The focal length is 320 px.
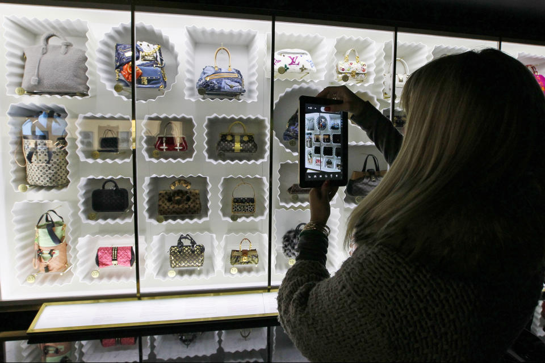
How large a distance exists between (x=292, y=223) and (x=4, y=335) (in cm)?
228

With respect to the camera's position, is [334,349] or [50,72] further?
[50,72]

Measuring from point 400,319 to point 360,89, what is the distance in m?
2.24

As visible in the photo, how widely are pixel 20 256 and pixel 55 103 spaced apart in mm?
1141

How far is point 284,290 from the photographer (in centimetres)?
96

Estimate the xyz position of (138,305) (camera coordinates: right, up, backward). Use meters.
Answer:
(-0.97, -0.90, -2.31)

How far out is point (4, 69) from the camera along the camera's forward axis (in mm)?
2197

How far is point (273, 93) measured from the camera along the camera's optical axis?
2.29m

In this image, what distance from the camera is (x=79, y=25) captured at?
230cm

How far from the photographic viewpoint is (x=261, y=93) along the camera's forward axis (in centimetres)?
262

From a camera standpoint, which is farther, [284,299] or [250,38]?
[250,38]

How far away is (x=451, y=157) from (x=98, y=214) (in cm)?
246

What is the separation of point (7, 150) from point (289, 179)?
6.95ft

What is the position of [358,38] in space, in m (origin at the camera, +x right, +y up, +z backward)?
(0.70, 1.16, -2.59)

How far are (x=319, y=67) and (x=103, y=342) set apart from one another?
2.58 m

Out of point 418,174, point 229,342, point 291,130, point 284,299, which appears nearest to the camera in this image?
point 418,174

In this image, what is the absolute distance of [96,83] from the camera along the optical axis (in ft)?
7.97

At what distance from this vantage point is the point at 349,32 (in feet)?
8.25

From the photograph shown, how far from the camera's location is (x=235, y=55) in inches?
107

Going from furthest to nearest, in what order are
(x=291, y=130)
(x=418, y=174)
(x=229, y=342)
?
1. (x=291, y=130)
2. (x=229, y=342)
3. (x=418, y=174)

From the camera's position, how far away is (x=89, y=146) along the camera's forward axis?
2.34 meters

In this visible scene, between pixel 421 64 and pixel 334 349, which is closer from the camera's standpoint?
pixel 334 349

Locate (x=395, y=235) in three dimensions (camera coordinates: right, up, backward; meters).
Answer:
(0.28, -0.12, -0.73)
